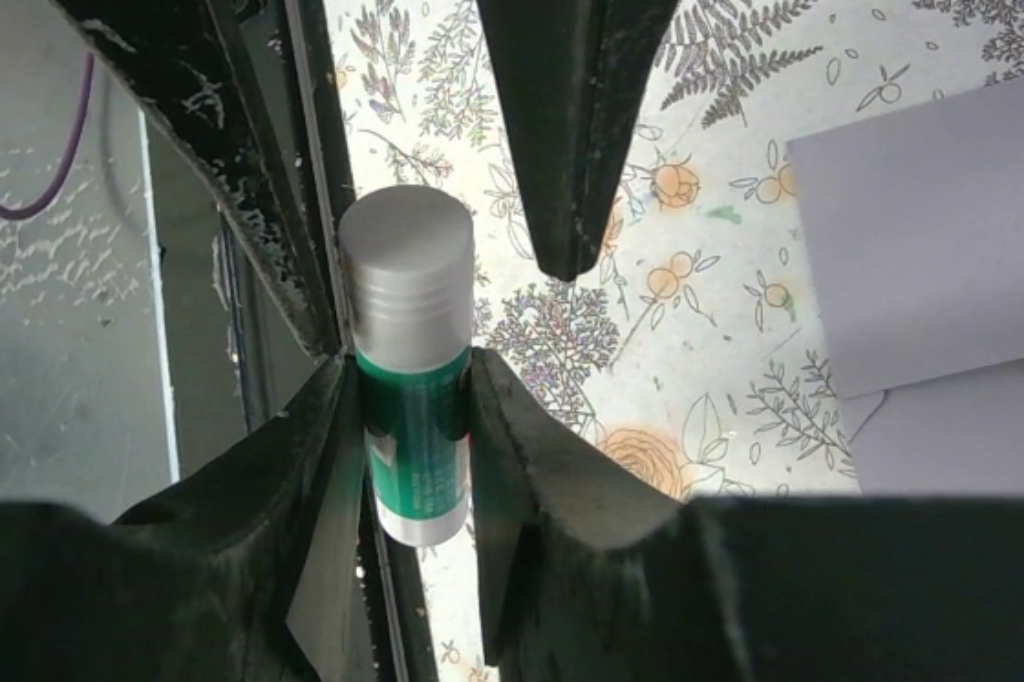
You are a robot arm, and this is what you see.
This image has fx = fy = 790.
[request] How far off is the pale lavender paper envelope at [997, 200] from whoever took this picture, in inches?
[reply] Close to 9.9 in.
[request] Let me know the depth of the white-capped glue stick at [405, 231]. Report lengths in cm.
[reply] The camera is 11.5 cm from the white-capped glue stick at [405, 231].
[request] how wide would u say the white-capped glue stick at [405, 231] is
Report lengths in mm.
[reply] About 17 mm.
